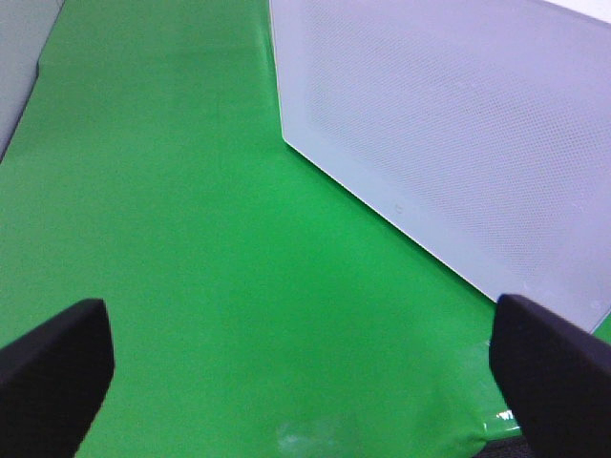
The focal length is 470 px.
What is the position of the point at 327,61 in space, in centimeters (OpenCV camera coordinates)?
(1.9, -11.8, 38.1)

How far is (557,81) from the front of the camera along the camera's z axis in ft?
0.770

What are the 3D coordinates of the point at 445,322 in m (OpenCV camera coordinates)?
(0.115, 0.093, 0.385)

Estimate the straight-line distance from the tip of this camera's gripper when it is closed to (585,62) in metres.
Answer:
0.190

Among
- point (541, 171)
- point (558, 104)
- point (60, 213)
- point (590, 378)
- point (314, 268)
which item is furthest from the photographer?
point (60, 213)

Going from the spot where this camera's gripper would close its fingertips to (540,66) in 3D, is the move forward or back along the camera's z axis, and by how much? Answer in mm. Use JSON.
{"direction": "forward", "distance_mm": 117}

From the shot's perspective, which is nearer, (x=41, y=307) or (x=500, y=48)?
(x=500, y=48)

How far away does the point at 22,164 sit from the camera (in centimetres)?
54.6

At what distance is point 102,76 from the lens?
661mm

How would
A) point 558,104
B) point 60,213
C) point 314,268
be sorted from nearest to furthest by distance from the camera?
point 558,104 < point 314,268 < point 60,213

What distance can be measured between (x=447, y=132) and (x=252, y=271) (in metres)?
0.213

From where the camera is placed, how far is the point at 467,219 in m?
0.344

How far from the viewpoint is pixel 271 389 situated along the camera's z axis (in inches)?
14.06

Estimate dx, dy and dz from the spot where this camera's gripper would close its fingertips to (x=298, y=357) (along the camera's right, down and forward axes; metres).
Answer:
(-0.004, 0.086, 0.252)

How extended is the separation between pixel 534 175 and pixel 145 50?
60.2 centimetres

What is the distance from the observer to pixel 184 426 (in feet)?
1.126

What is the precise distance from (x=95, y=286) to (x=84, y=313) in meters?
0.355

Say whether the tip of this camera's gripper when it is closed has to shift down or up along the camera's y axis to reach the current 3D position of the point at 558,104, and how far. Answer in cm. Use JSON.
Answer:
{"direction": "up", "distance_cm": 8.4}

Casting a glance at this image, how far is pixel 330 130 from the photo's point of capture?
430 millimetres

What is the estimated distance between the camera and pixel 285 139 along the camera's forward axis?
50.8cm

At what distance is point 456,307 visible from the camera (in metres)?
0.393

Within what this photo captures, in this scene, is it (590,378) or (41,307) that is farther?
(41,307)

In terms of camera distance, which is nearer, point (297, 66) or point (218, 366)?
point (218, 366)

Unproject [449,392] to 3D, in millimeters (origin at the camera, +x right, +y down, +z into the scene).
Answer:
(107, 135, 348)

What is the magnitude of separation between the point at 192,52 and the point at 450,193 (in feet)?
1.611

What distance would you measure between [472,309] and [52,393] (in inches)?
13.98

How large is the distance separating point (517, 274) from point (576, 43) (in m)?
0.169
